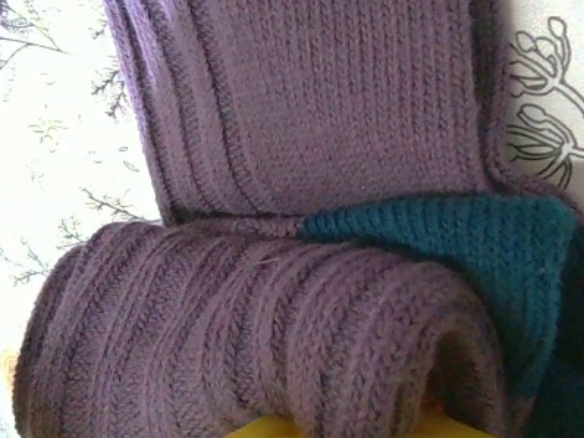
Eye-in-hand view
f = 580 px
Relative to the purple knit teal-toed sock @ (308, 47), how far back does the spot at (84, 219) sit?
~3.1 inches
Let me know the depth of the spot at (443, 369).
~3.0 inches
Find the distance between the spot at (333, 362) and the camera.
~2.7 inches
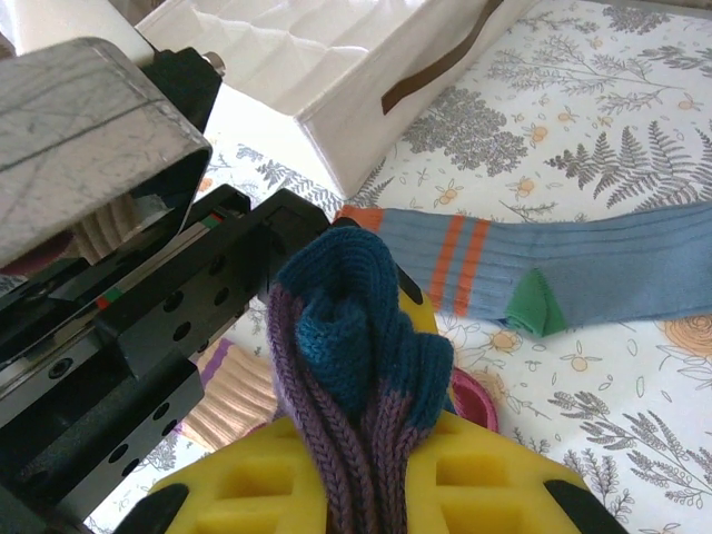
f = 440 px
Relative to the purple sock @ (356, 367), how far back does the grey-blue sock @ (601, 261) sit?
~8.6 inches
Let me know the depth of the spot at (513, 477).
~2.5 inches
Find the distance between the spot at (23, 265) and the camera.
~2.5 inches
